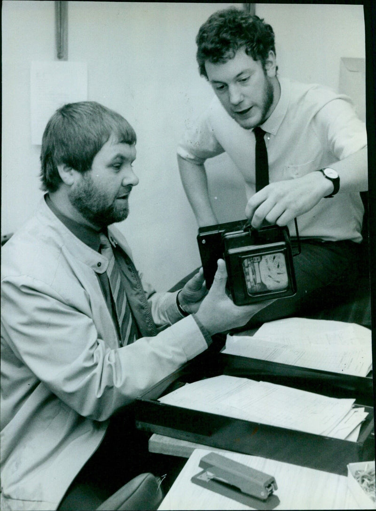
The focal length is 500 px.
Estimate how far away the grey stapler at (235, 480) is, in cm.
109.2
